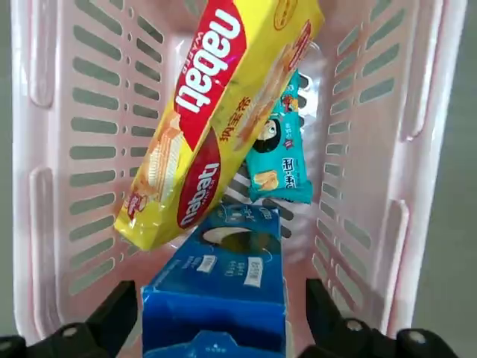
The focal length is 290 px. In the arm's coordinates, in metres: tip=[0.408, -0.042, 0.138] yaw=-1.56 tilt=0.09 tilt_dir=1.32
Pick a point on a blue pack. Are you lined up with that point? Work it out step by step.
Blue pack: at (217, 298)
Going straight down, the gripper lands at: (223, 281)
Error right in the image ≈ 0.004 m
Error up in the image ≈ 0.012 m (as if seen from straight overhead; perspective puts the point's pixel below the landing spot)
Image right, in the arm's axes = (cos(yaw), sin(yaw)) = (cos(-1.56), sin(-1.56)) = (0.011, -1.000)
Image up, in the arm's axes = (-sin(yaw), cos(yaw)) = (1.000, 0.011)
Move = error right × image right + error up × image up = 0.004 × (0.011, -1.000) + 0.012 × (1.000, 0.011) = (0.012, -0.004) m
Target = tip + move = (0.408, -0.042) + (0.012, -0.004) = (0.420, -0.046) m
Distance to move = √(0.012² + (-0.004)²) = 0.013 m
Lined up (within 0.02 m)? 0.013 < 0.02, so yes
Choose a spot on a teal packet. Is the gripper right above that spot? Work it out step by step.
Teal packet: at (278, 153)
Going straight down, the gripper lands at: (223, 281)
Error right in the image ≈ 0.033 m
Error up in the image ≈ 0.069 m
Image right, in the arm's axes = (cos(yaw), sin(yaw)) = (cos(-1.56), sin(-1.56)) = (0.011, -1.000)
Image up, in the arm's axes = (-sin(yaw), cos(yaw)) = (1.000, 0.011)
Move = error right × image right + error up × image up = 0.033 × (0.011, -1.000) + 0.069 × (1.000, 0.011) = (0.069, -0.032) m
Target = tip + move = (0.408, -0.042) + (0.069, -0.032) = (0.477, -0.074) m
Distance to move = √(0.069² + (-0.032)²) = 0.076 m
Lined up (within 0.02 m)? 0.076 ≥ 0.02, so no
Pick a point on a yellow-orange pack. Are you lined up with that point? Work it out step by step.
Yellow-orange pack: at (217, 111)
Going straight down, the gripper lands at: (223, 281)
Error right in the image ≈ -0.006 m
Error up in the image ≈ 0.094 m
Image right, in the arm's axes = (cos(yaw), sin(yaw)) = (cos(-1.56), sin(-1.56)) = (0.011, -1.000)
Image up, in the arm's axes = (-sin(yaw), cos(yaw)) = (1.000, 0.011)
Move = error right × image right + error up × image up = -0.006 × (0.011, -1.000) + 0.094 × (1.000, 0.011) = (0.094, 0.007) m
Target = tip + move = (0.408, -0.042) + (0.094, 0.007) = (0.502, -0.035) m
Distance to move = √(0.094² + 0.007²) = 0.094 m
Lined up (within 0.02 m)? 0.094 ≥ 0.02, so no
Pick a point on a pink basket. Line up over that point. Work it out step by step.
Pink basket: at (52, 111)
Going straight down, the gripper lands at: (223, 281)
Error right in the image ≈ -0.089 m
Error up in the image ≈ 0.092 m
Image right, in the arm's axes = (cos(yaw), sin(yaw)) = (cos(-1.56), sin(-1.56)) = (0.011, -1.000)
Image up, in the arm's axes = (-sin(yaw), cos(yaw)) = (1.000, 0.011)
Move = error right × image right + error up × image up = -0.089 × (0.011, -1.000) + 0.092 × (1.000, 0.011) = (0.091, 0.090) m
Target = tip + move = (0.408, -0.042) + (0.091, 0.090) = (0.499, 0.048) m
Distance to move = √(0.091² + 0.090²) = 0.128 m
Already lined up (within 0.02 m)? 0.128 ≥ 0.02, so no
